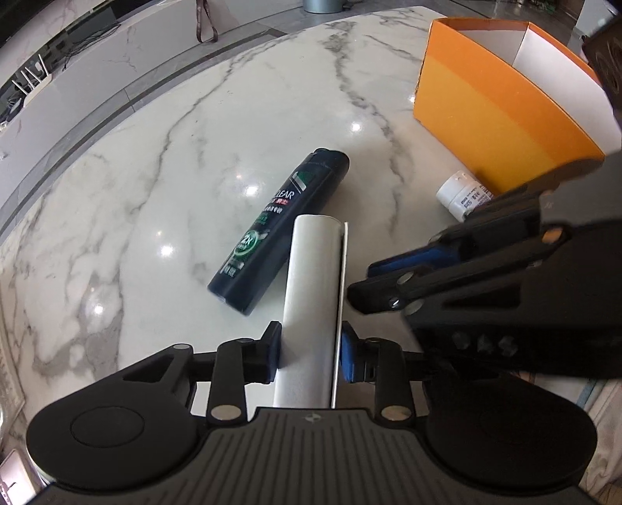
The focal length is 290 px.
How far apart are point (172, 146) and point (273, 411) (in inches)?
11.48

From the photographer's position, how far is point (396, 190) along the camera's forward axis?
0.226m

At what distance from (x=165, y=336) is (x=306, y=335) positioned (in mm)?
127

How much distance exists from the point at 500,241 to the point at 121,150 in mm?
373

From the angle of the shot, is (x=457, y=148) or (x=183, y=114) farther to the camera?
(x=183, y=114)

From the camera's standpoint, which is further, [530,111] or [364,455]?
[530,111]

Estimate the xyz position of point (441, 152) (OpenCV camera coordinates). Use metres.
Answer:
(0.122, -0.100, 0.241)

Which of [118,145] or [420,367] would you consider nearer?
[420,367]

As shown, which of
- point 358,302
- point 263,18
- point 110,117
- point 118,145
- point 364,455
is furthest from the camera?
point 263,18

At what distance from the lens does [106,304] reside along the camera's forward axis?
0.669 ft

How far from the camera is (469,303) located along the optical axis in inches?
2.93

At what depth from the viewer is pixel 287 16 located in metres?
1.164

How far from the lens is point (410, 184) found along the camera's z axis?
22.8 cm

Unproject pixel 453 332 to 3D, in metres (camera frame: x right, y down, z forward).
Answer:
(0.040, 0.021, 0.073)

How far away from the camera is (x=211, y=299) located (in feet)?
0.660

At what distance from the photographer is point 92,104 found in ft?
3.122

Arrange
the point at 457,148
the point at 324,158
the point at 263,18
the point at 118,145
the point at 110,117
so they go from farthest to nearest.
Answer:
the point at 263,18 > the point at 110,117 > the point at 118,145 > the point at 457,148 > the point at 324,158

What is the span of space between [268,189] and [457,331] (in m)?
0.195

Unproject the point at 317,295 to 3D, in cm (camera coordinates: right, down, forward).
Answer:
(0.3, 1.7, 13.6)

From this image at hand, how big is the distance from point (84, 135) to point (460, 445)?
1.507 meters

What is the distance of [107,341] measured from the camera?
192 millimetres

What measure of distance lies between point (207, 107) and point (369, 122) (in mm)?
184

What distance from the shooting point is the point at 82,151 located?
0.877 metres
